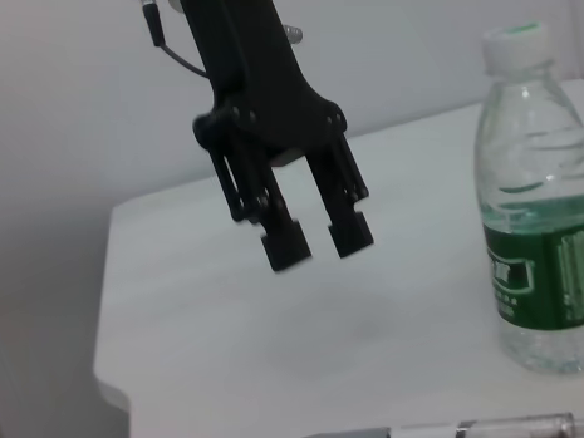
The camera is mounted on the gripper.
Can I get the width of the bottle cap seen at <516, 49> (millimetres)? Number only.
19
What's the distance to the bottle cap seen at <516, 49> from the camera position (millimetres)? Number only.
354
Work out how long the bottle cap seen at <516, 49> is. (in millimetres) Number only.
30
